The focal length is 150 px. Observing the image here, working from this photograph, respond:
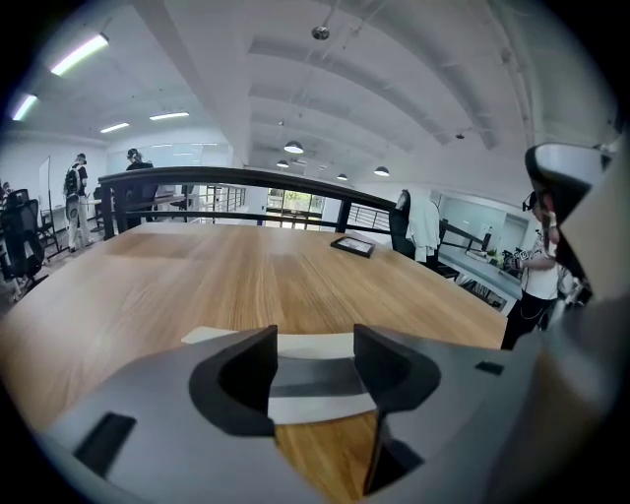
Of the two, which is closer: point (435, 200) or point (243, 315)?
point (243, 315)

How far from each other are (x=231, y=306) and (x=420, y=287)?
43.9cm

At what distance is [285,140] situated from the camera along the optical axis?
14.644 feet

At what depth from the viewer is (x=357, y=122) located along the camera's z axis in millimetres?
3210

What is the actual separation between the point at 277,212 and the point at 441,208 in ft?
20.773

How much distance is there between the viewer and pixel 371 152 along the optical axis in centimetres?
443.5

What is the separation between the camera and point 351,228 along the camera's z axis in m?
1.002

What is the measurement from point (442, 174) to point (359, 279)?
18.006 feet

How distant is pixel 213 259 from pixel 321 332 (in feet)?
0.958

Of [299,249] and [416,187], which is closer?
[299,249]

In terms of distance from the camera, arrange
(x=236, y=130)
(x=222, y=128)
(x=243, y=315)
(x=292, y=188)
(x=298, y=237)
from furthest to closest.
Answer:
(x=236, y=130)
(x=222, y=128)
(x=292, y=188)
(x=298, y=237)
(x=243, y=315)

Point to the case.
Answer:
[313, 381]

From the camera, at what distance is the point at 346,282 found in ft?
1.064

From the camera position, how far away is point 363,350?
0.247 ft

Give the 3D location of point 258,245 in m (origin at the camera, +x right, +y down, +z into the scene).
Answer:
(-0.171, -0.024, 0.441)

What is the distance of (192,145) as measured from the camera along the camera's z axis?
114.96 inches

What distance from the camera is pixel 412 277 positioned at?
16.20 inches

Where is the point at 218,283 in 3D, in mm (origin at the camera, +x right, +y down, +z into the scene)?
(-171, 55, 236)
